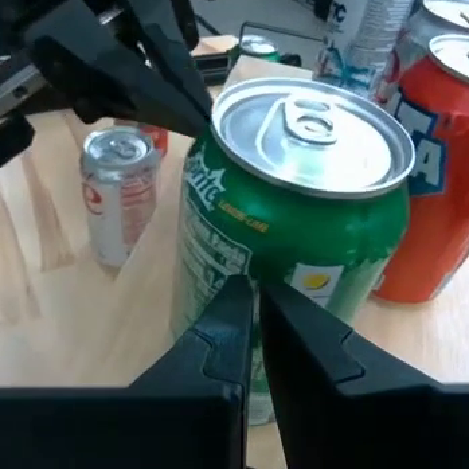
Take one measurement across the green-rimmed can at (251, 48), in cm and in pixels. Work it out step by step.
True size ≈ 5.7 cm
Endpoints: (230, 51), (275, 46)
Size in the image = √((275 - 230)² + (51 - 46)²) = 45 px
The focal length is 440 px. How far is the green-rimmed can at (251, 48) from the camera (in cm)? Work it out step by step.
Distance = focal length × true size / size in the image = 440 × 5.7 / 45 = 55.7 cm
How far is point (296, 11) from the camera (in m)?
3.608
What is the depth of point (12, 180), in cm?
48.6
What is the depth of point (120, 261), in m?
0.402
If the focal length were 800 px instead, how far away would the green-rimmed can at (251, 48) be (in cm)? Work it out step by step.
Distance = focal length × true size / size in the image = 800 × 5.7 / 45 = 101.3 cm
